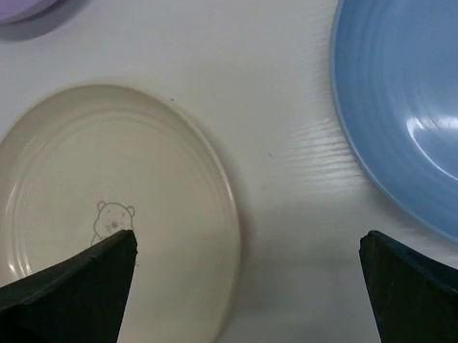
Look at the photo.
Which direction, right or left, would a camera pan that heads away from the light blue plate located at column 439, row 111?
Left.

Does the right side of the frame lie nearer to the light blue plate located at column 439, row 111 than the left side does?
Yes.

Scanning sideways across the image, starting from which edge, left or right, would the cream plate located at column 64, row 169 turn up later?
Right.

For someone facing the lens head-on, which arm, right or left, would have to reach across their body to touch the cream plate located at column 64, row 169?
Left.

